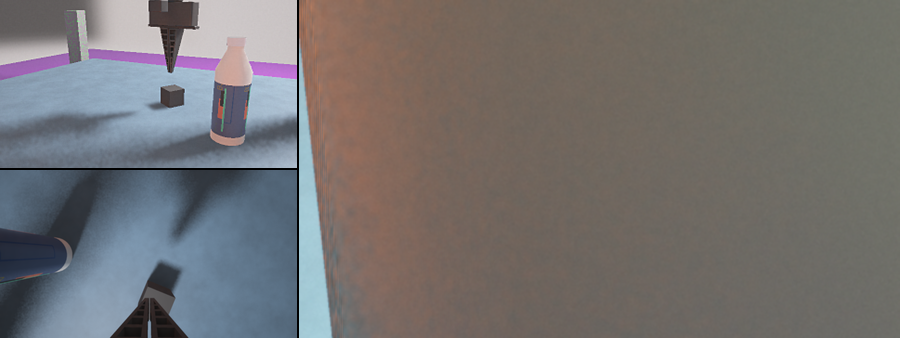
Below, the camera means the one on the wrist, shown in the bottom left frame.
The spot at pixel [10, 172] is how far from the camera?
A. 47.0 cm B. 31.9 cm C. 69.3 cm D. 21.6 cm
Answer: D
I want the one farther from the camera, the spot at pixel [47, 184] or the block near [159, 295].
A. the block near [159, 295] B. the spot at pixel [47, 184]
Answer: B
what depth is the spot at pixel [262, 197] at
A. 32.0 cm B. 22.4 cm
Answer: B
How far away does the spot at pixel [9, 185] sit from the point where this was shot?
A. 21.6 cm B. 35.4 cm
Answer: A
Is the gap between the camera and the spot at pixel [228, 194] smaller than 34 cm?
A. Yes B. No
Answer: A
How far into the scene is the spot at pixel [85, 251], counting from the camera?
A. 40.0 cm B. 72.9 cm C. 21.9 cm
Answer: C
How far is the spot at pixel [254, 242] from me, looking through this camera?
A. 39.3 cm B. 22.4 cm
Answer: B
